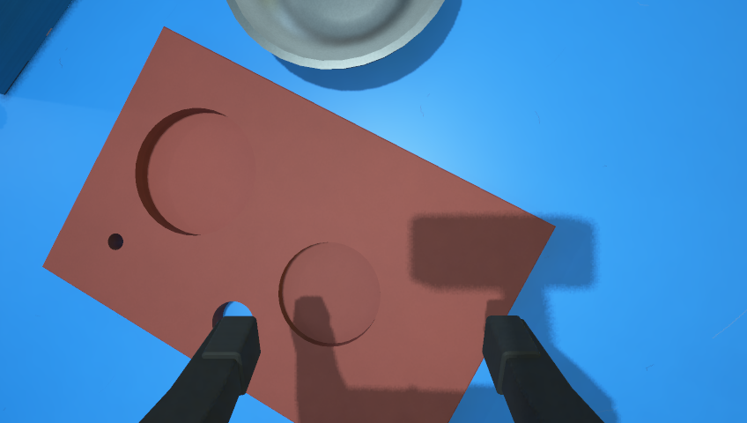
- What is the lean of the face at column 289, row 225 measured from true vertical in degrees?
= 90
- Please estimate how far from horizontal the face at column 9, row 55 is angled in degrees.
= 90
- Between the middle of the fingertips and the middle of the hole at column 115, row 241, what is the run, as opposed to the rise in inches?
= 4.4
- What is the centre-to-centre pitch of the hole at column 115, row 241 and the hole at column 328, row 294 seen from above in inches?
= 3.6
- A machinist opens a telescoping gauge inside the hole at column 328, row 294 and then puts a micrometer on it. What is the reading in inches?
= 1.6
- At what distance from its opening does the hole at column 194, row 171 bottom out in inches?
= 0.3
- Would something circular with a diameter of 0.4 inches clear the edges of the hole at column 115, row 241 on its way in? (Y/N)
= N.
